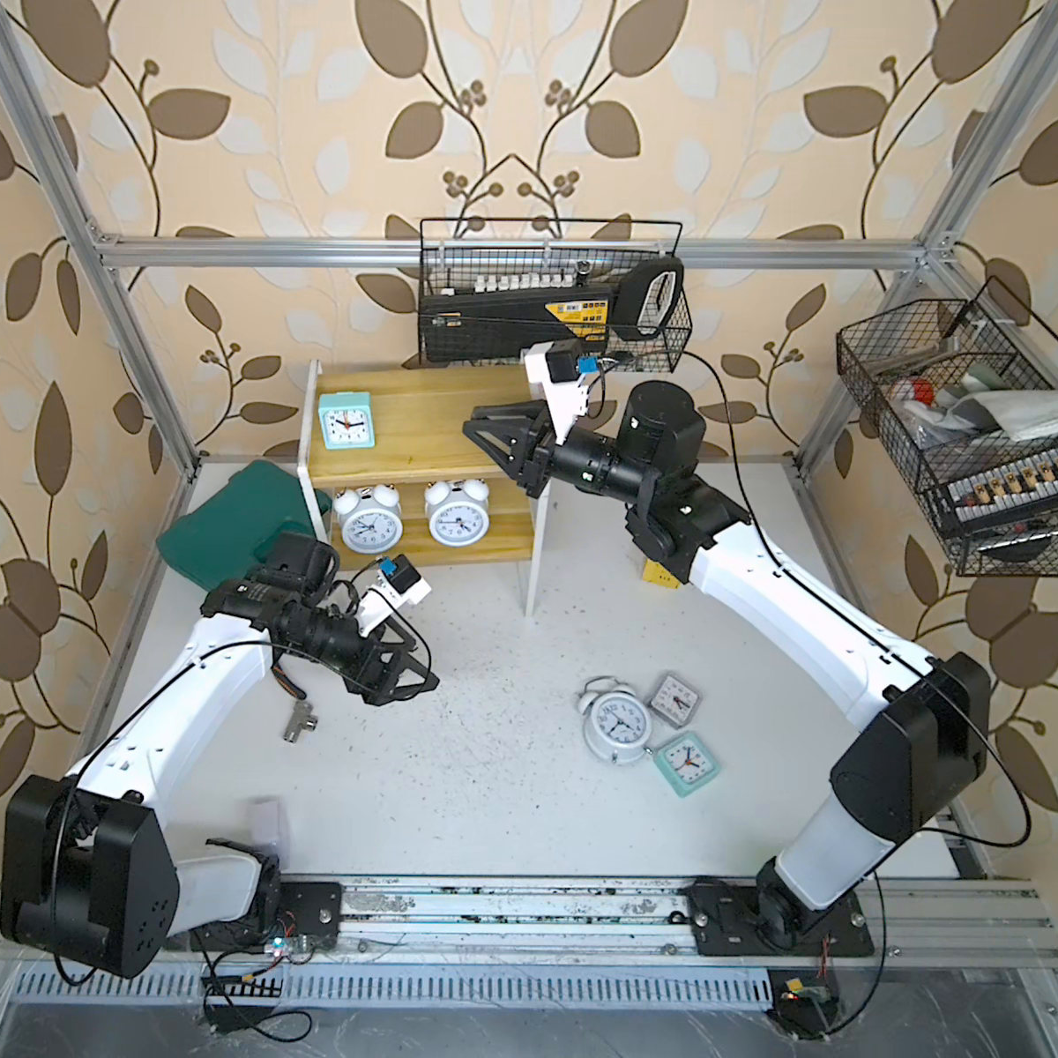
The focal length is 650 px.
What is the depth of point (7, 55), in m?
0.747
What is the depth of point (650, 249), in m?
0.917
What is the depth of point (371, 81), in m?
0.784
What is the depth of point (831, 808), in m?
0.545
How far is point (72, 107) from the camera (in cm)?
80.8
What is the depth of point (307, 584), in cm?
65.5
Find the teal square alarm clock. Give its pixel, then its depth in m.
(348, 418), 0.758 m
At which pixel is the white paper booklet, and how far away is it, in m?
(1017, 415), 0.650 m
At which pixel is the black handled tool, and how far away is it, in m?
(636, 286), 0.856 m
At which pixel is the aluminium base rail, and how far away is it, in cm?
(388, 922), 76.2 cm
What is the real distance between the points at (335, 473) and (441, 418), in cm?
15.4
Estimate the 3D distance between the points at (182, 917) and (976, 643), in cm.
99.7
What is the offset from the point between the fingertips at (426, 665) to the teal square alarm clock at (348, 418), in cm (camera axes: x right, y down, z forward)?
-9.0, -29.1, -1.3
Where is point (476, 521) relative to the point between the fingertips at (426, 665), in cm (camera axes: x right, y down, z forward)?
6.3, -17.1, 10.2
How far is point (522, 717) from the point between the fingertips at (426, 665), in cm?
21.8
